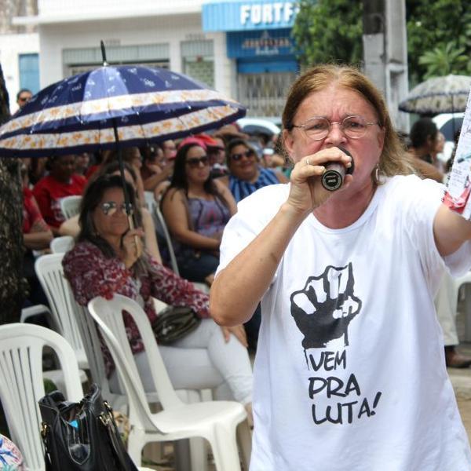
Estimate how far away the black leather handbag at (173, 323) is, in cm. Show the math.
Opposite edges: (157, 340), (197, 313)
Actual size ~ 24.5 cm
Size in the image = sqrt((197 - 157)**2 + (340 - 313)**2) = 48 px
Focal length ~ 1070 px
Depth = focal length * actual size / size in the image = 1070 * 24.5 / 48 = 546.1 cm
